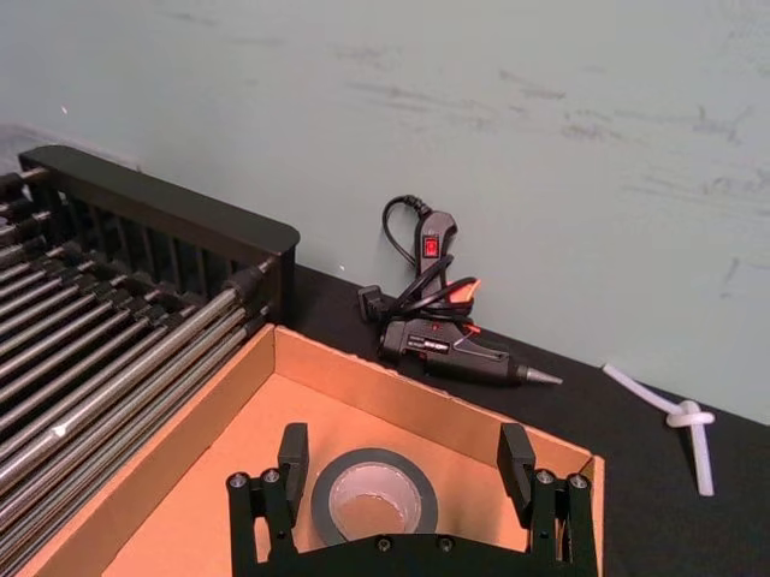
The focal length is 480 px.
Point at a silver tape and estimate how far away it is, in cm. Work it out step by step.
Location: (374, 495)
Edges: (312, 501), (430, 485)
Size in the image = √((430 - 312)² + (501 - 485)²) = 119 px
Actual size ≈ 5.6 cm
Depth = focal length · actual size / size in the image = 480 · 5.6 / 119 = 22.6 cm
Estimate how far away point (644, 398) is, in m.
0.33
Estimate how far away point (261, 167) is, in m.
0.38
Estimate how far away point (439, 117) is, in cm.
30.0
